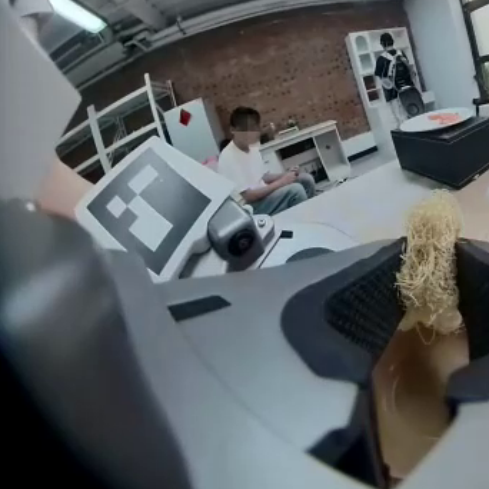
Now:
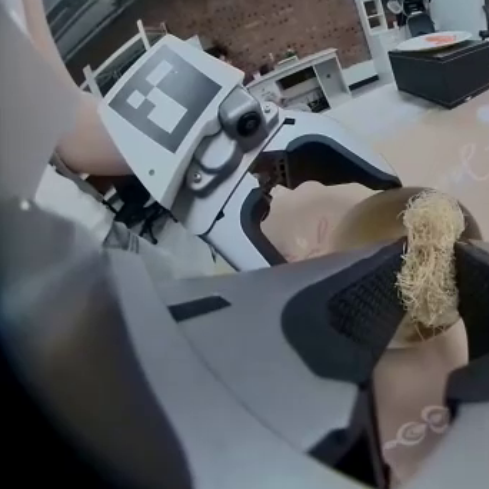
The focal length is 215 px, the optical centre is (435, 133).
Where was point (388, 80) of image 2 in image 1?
[388, 155]
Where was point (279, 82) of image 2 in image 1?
[279, 151]
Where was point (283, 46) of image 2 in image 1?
[285, 116]
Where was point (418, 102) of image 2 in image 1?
[423, 182]
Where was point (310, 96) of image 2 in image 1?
[309, 167]
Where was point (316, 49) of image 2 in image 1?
[317, 120]
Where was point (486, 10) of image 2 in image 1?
[478, 79]
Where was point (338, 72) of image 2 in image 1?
[337, 143]
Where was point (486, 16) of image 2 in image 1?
[478, 84]
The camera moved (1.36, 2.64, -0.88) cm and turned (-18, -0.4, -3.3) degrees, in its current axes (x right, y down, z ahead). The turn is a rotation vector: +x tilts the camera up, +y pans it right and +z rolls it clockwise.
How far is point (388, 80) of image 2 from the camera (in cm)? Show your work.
In image 1: (388, 155)
Lens distortion: small
With the camera's turn undone = (388, 155) rotated by (18, 0.4, 3.3) degrees = (389, 84)
Shift in y = 84 - 80 = 4 px, too small to triangulate
Depth ≈ 321.9 cm
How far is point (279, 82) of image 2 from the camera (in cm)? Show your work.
In image 1: (279, 151)
Lens distortion: too large to triangulate
Depth ≈ 245.8 cm
